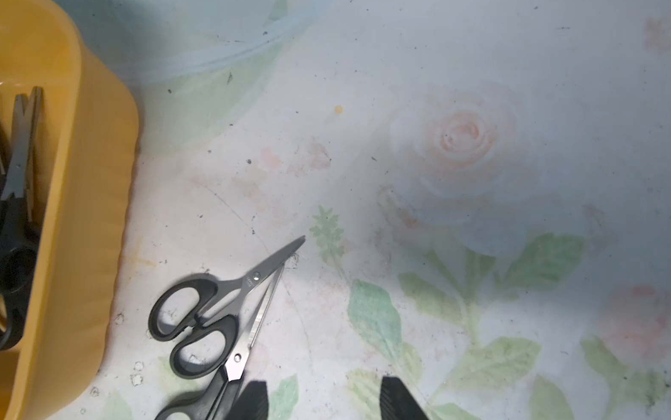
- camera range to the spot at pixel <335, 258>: 0.20 m.
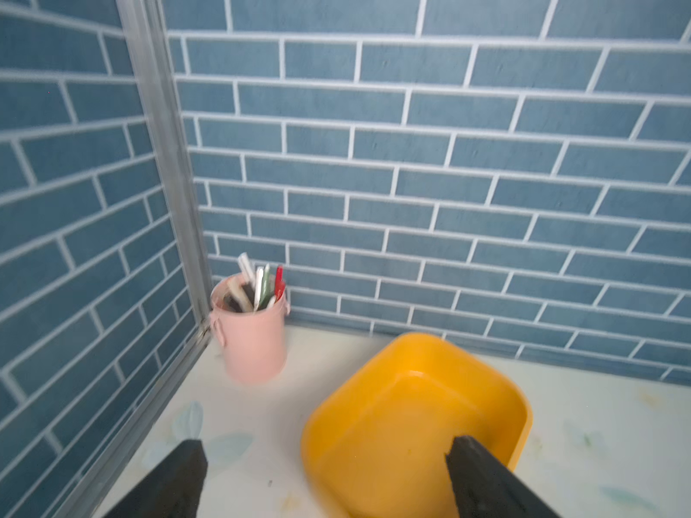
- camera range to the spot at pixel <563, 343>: 0.49 m.
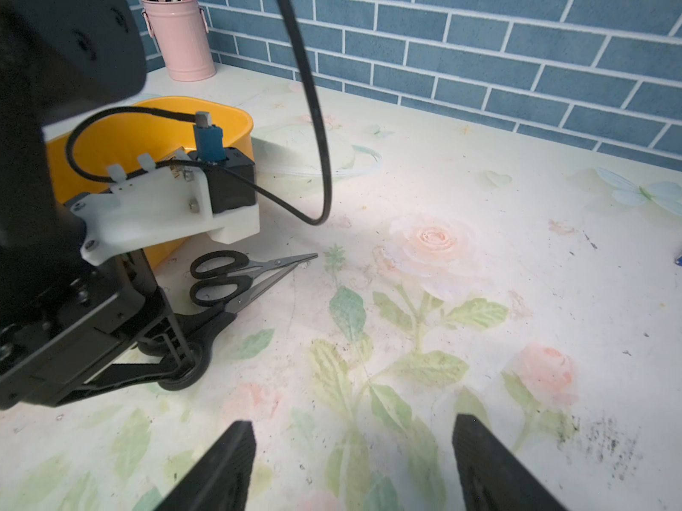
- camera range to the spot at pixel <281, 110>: 0.53 m.
